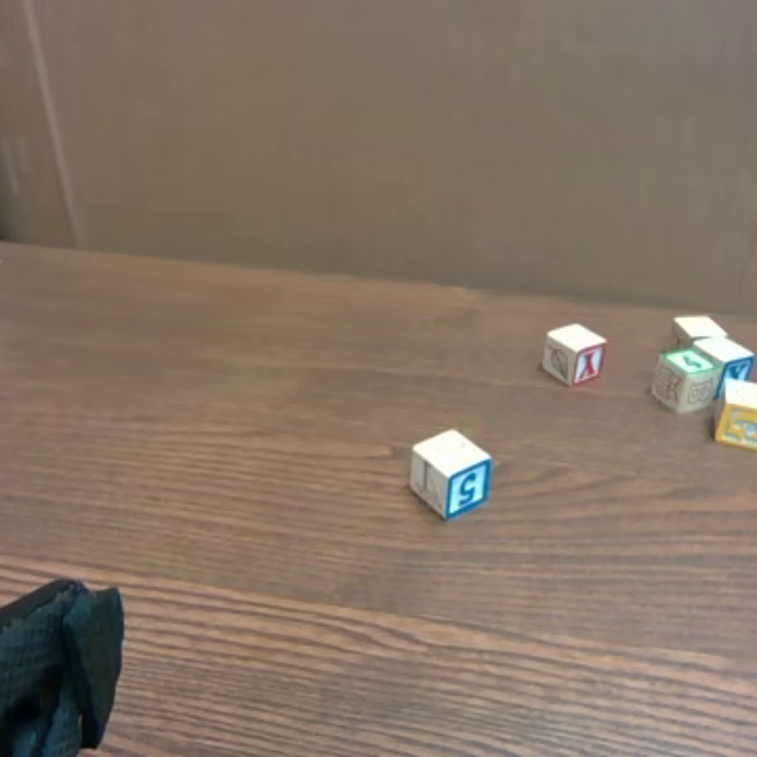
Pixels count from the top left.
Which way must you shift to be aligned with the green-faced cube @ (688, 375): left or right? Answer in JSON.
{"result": "right"}
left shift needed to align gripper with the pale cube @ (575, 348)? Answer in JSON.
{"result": false}
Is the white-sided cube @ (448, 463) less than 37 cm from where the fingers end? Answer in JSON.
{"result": true}
